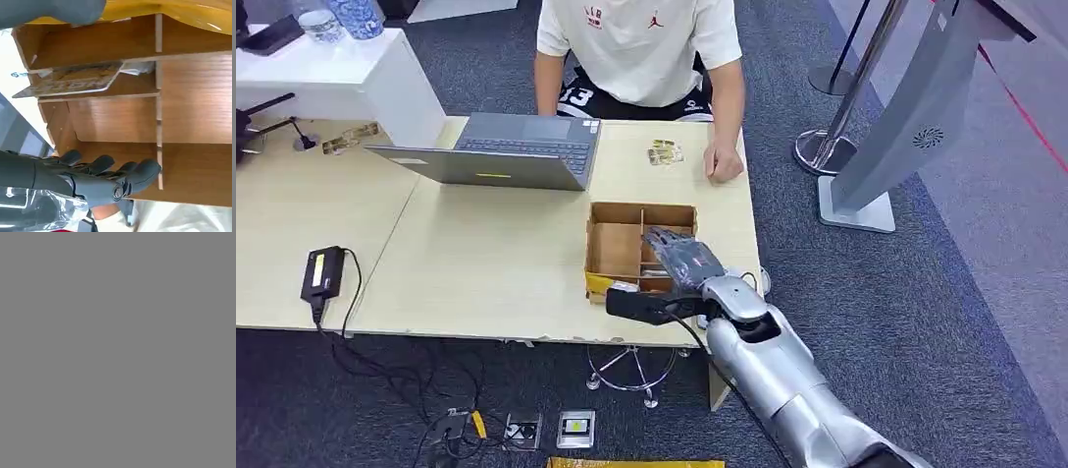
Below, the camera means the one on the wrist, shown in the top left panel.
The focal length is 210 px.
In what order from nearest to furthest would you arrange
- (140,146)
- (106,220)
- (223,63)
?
1. (223,63)
2. (140,146)
3. (106,220)

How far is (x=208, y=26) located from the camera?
12.2 centimetres

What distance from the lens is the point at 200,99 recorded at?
0.19m

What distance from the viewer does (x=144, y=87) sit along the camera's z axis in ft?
0.49

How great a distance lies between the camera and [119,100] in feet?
0.67

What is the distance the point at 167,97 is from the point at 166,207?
0.67 meters

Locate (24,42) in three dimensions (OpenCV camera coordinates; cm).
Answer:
(-6.8, -5.4, 14.9)

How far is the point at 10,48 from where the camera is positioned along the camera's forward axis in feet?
0.68

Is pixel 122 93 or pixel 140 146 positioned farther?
pixel 140 146

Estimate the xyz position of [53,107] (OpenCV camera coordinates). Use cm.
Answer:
(-5.8, -0.7, 18.9)

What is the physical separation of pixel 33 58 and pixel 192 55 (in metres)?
0.12

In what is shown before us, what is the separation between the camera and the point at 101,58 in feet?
0.47

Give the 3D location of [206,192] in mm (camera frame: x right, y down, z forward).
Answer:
(79, 68, 191)

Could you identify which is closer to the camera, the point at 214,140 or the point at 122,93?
the point at 122,93

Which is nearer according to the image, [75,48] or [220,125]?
[75,48]

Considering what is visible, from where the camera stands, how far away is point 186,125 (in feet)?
0.69

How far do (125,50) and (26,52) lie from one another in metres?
0.07

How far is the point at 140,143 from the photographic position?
0.757 ft

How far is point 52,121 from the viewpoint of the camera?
0.19 meters

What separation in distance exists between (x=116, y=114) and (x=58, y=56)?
3.36 inches

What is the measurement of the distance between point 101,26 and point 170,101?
9.0 cm

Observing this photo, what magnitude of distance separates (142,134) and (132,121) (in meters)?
0.02

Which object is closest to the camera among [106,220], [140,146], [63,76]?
[63,76]
